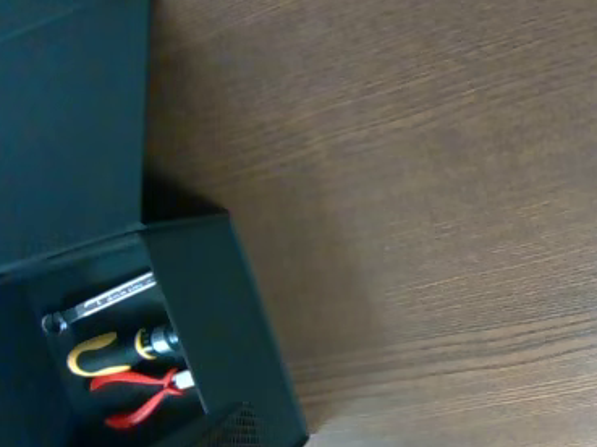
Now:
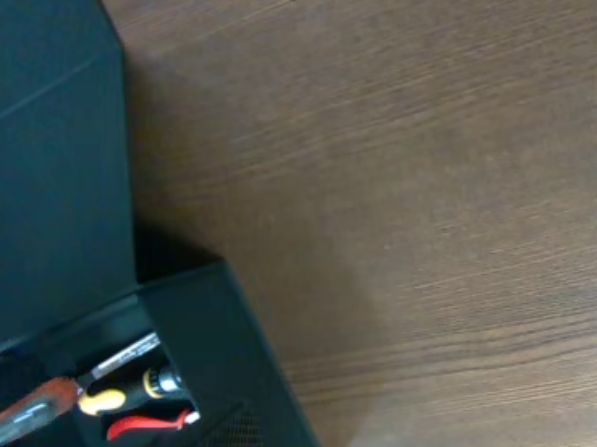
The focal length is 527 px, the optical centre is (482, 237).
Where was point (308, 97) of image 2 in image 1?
[308, 98]
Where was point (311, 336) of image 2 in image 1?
[311, 336]
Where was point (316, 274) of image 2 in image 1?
[316, 274]
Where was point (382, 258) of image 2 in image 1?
[382, 258]
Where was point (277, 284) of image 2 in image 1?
[278, 284]
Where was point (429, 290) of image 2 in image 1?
[429, 290]
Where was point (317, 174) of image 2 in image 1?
[318, 174]
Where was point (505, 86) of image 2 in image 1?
[505, 87]
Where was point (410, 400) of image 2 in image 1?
[410, 400]
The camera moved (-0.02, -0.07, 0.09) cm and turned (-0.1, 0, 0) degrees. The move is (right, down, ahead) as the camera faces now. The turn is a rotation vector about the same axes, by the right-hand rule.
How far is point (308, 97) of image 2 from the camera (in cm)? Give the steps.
Same point in image 1: (308, 98)
Lens distortion: small
With the camera's turn undone = (308, 98) rotated by (0.1, 0, 0) degrees = (308, 97)
Shift in x = 308 − 308 = 0 px, too small to triangulate
Depth by eye ≈ 35.3 cm
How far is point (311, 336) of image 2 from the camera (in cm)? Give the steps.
Same point in image 1: (311, 336)
Lens distortion: small
With the camera's turn undone = (311, 336) rotated by (0.1, 0, 0) degrees = (311, 335)
Shift in y = 335 − 336 = -1 px, too small to triangulate
Depth by eye ≈ 38.4 cm
